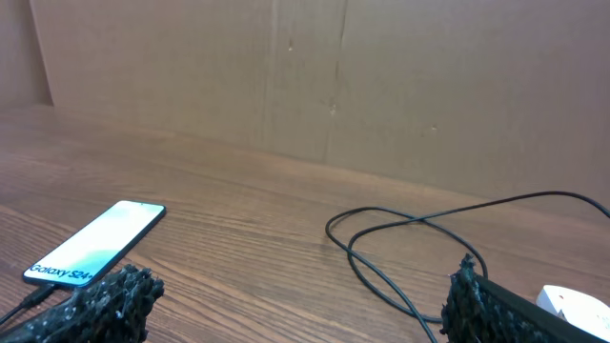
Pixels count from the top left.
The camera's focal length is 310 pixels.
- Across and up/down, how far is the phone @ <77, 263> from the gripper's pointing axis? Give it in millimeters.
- Move the gripper 247mm left and 161mm down.
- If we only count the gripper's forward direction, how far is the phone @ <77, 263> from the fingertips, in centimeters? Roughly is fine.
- 19cm more.
